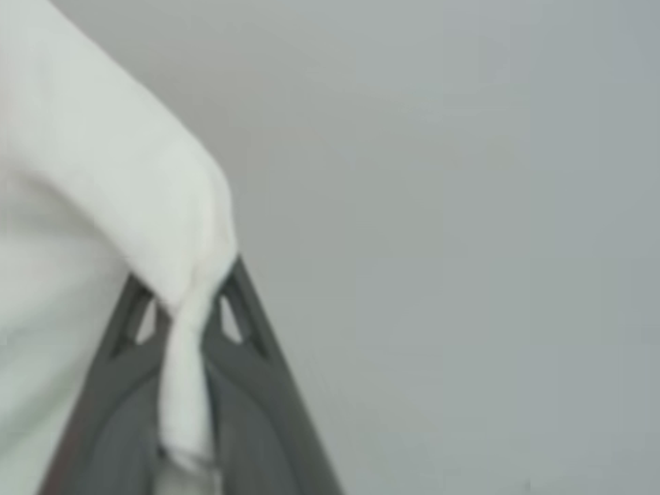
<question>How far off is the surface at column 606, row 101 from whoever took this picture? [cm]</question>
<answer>42.5 centimeters.</answer>
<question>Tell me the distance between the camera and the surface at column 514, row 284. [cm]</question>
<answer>42.0 centimeters.</answer>
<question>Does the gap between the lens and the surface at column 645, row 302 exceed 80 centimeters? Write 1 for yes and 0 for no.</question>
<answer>0</answer>
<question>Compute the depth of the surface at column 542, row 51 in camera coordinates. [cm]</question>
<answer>38.5 centimeters.</answer>
